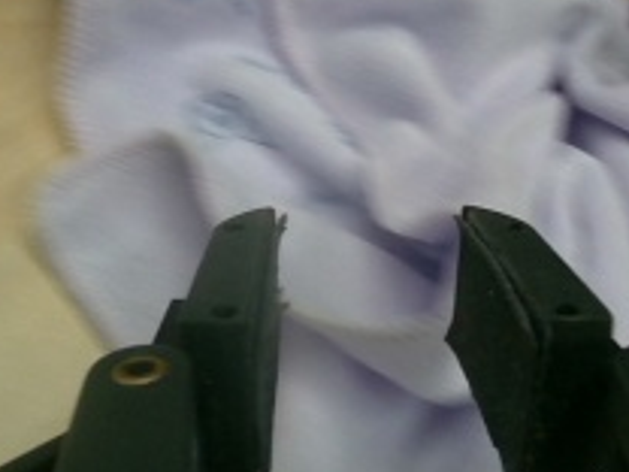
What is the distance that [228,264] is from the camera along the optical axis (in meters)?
0.088

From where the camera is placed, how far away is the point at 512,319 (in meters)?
0.082

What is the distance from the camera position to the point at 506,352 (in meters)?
0.084

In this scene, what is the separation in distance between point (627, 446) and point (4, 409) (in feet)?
0.417

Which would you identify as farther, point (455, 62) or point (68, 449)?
point (455, 62)

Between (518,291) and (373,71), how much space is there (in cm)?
15.5

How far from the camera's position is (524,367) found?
7.8 centimetres

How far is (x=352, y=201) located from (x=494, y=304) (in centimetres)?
11.2

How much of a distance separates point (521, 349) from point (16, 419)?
113 mm

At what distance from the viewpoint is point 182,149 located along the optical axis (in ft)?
0.592

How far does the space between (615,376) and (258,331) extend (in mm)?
40

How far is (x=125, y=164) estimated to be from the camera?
179mm

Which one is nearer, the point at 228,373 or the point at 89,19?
the point at 228,373

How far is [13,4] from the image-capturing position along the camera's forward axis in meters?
0.205

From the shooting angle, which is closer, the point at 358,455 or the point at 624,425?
the point at 624,425

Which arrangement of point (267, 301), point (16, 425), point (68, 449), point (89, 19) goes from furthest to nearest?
point (89, 19)
point (16, 425)
point (267, 301)
point (68, 449)

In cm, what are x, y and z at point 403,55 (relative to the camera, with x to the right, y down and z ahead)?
(3.1, -6.2, 22.6)

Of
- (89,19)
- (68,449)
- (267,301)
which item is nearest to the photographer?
(68,449)

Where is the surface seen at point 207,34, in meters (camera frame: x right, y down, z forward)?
(-0.036, -0.067, 0.218)

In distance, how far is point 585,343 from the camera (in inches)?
2.94

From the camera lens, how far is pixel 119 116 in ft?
0.630

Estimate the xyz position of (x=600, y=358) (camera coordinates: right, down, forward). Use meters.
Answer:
(0.032, 0.014, 0.075)

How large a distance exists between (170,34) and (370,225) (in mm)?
90
